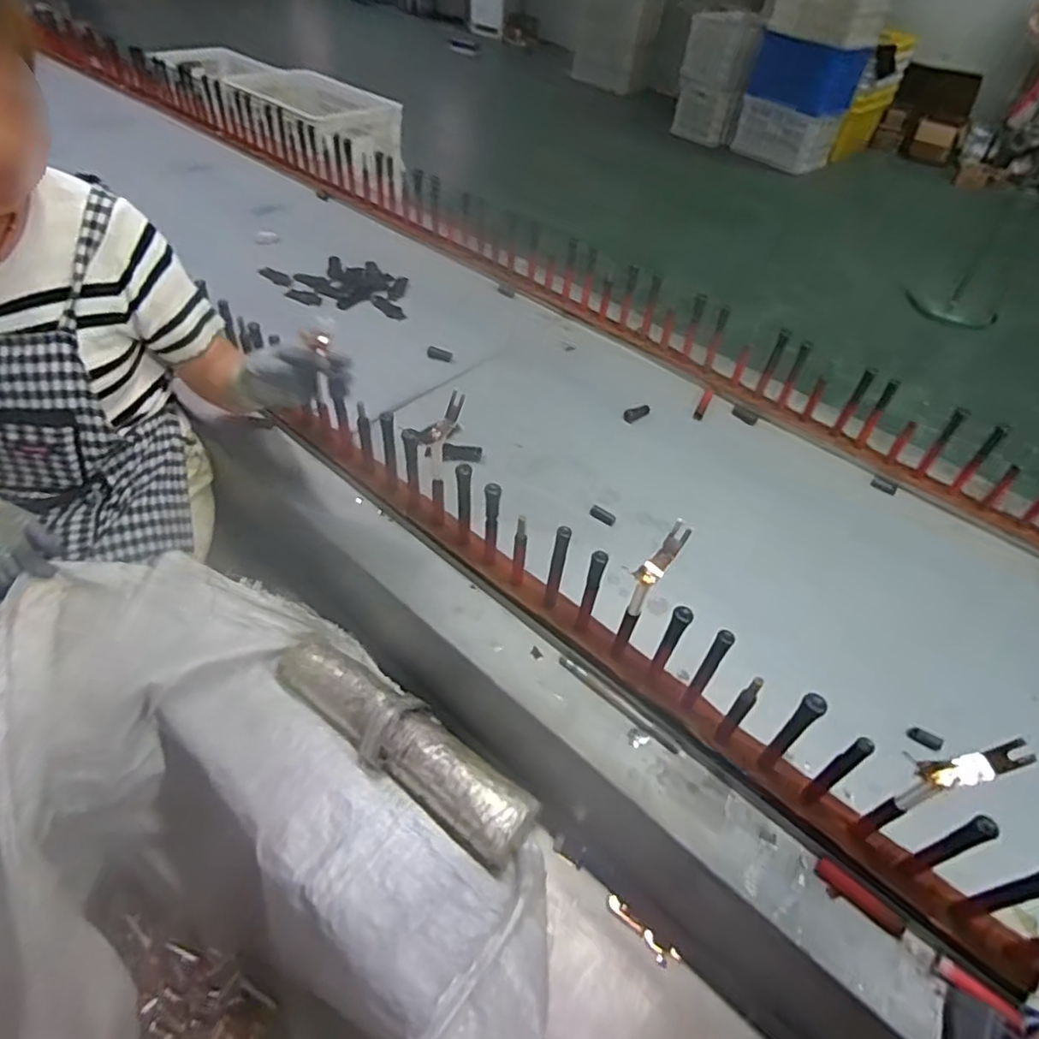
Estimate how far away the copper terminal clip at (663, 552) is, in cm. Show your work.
Opposite edges: (688, 526), (638, 586)
Real size ≈ 8.2 cm
Size in the image = sqrt((688 - 638)^2 + (586 - 526)^2) = 78 px
Focal length ≈ 620 px
Distance from the camera = focal length * real size / size in the image = 620 * 8.2 / 78 = 65.2 cm
